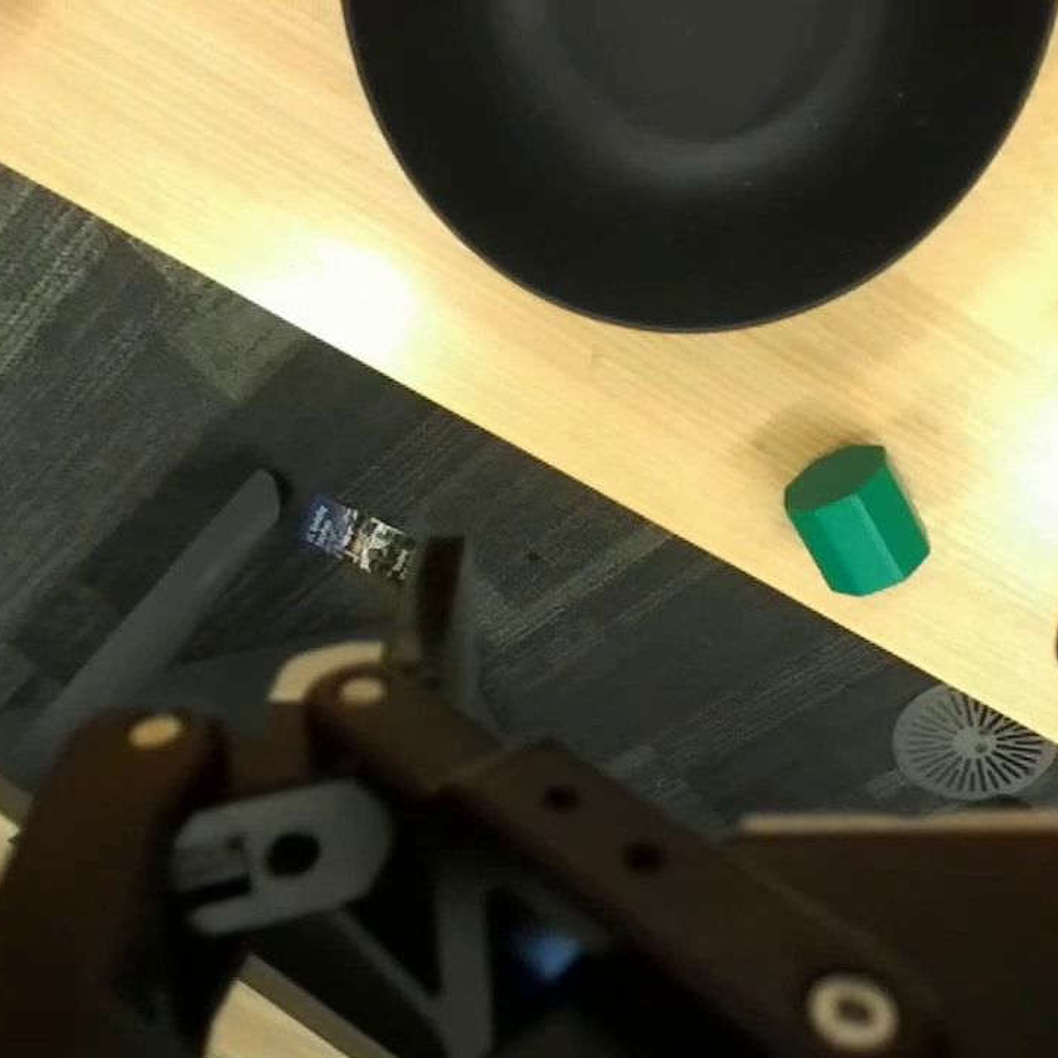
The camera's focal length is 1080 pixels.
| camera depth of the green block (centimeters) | 34.8 |
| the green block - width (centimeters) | 3.6 |
